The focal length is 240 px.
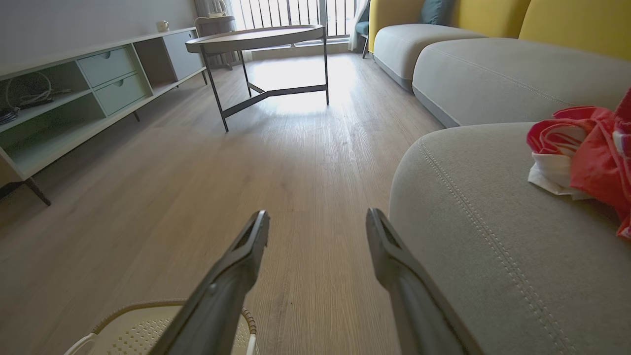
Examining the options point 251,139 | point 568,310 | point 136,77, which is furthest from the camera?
point 136,77

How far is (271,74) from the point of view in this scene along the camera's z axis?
2.439 metres

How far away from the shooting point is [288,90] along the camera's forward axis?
5.140 ft

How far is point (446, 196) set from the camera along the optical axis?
1.107ft

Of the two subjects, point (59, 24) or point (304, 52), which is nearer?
point (59, 24)

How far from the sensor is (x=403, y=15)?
2.216m

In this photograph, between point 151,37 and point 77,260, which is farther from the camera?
point 151,37

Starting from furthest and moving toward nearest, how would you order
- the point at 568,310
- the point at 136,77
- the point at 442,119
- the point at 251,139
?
1. the point at 136,77
2. the point at 251,139
3. the point at 442,119
4. the point at 568,310

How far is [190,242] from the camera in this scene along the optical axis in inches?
29.58

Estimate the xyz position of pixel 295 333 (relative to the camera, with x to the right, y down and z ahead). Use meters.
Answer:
(-0.042, 0.332, 0.509)

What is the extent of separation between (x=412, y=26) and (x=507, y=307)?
2.161 metres

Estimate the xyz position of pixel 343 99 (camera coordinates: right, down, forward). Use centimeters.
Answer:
(19.7, -52.9, 166.6)

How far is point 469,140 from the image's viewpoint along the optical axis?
15.58 inches

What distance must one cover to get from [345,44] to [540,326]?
3.521 meters

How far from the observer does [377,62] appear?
7.425 feet

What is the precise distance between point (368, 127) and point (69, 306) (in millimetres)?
1286

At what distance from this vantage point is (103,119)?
4.222 ft

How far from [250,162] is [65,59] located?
0.988m

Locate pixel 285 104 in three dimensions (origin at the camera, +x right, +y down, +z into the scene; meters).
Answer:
(-0.209, -0.500, 1.695)

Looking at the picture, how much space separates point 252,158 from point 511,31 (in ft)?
5.224

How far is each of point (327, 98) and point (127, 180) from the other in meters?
1.203

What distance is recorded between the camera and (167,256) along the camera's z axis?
718 mm

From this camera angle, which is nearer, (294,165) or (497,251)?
(497,251)
